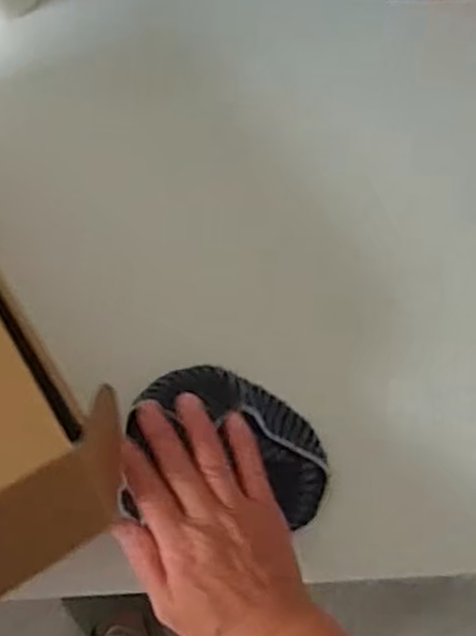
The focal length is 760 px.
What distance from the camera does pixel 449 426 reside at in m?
0.527

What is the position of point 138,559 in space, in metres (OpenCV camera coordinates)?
(-0.060, 0.144, 0.445)

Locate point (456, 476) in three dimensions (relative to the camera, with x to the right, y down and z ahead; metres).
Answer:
(0.147, 0.108, 0.523)

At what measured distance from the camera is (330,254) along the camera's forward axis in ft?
1.757

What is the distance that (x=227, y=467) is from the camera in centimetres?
45.8

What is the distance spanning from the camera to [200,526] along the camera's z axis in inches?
17.07

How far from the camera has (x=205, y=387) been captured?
0.489m

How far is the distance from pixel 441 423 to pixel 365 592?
82.4 cm

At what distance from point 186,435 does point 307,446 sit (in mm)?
89

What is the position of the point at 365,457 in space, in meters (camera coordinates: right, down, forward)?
(0.085, 0.095, 0.520)

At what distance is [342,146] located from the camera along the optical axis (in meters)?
0.530

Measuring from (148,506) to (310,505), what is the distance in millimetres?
114

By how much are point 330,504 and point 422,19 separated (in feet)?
1.109

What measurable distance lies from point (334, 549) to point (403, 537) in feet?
0.158

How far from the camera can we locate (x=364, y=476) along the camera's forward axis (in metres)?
0.518

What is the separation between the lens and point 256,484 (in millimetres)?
460

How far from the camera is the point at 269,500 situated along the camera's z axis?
0.457 meters

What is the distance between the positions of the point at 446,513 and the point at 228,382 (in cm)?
17.4
